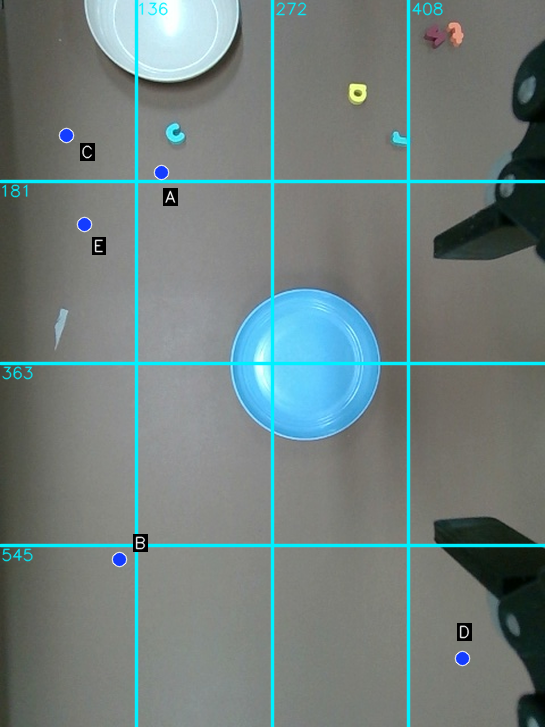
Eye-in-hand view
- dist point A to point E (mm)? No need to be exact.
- ~124mm
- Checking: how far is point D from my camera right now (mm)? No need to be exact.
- ~615mm
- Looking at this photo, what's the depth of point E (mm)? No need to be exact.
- ~579mm
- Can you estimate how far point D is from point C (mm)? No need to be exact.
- ~900mm
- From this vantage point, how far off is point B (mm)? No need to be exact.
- ~578mm
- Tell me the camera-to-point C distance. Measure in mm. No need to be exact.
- ~578mm
